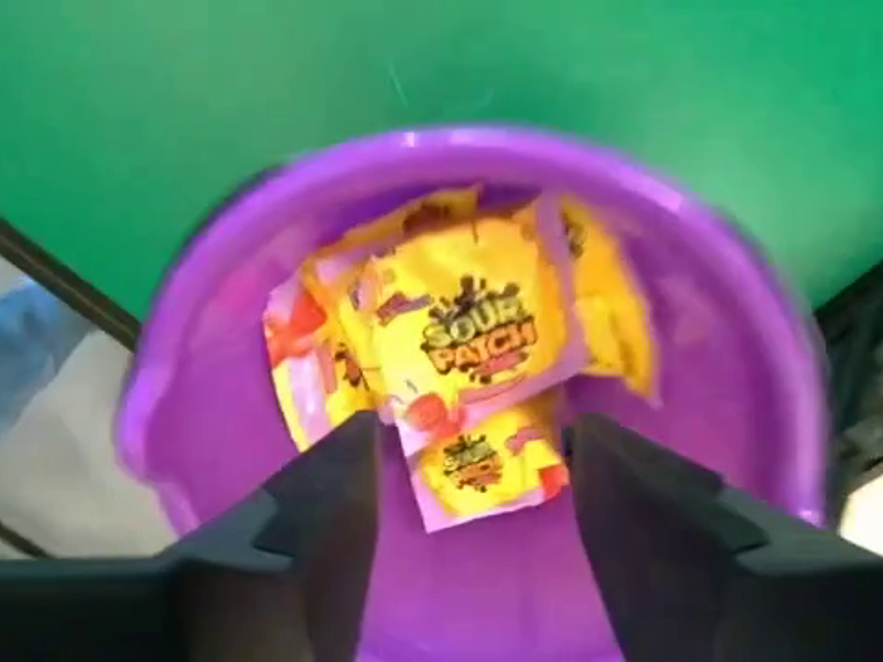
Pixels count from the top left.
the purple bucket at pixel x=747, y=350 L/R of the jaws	Right
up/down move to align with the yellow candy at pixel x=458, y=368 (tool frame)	Down 1.1 inches
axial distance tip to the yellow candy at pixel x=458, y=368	3.7 inches
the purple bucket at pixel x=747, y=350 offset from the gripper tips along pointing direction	1.1 inches
